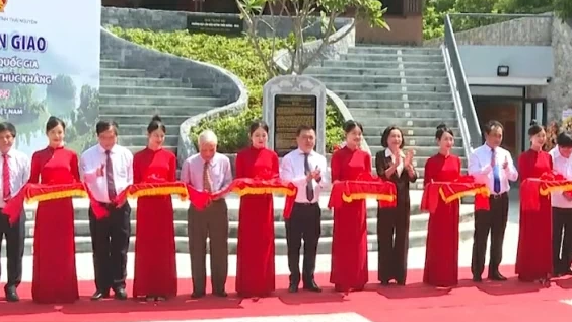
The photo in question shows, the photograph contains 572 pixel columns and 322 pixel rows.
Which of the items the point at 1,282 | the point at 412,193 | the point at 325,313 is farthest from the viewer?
the point at 412,193

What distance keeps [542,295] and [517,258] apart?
682mm

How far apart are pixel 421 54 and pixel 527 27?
13.6ft

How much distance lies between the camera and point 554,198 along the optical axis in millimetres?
7797

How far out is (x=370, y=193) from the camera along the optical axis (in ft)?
23.7

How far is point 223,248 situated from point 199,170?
699 millimetres

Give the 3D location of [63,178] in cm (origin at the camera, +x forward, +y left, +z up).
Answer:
(683, 180, -14)

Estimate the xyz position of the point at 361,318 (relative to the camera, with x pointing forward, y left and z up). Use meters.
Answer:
(6.26, -0.58, -1.21)

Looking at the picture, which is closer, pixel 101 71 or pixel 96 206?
pixel 96 206

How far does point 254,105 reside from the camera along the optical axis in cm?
1485

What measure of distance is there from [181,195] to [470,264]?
141 inches

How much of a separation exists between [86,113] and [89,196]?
166 inches

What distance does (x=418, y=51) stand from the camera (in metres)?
18.0

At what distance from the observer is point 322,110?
12.5m

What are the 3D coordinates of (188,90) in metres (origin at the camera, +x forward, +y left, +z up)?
(15.68, 1.84, 1.33)

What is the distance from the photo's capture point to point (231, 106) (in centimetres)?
1396

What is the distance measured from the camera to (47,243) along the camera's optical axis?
679cm

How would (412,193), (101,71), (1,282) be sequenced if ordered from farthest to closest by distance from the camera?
(101,71) → (412,193) → (1,282)

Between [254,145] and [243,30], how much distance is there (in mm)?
11734

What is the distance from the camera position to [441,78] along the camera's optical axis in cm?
1679

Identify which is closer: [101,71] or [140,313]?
[140,313]

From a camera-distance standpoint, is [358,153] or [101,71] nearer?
[358,153]

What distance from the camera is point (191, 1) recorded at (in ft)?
69.3
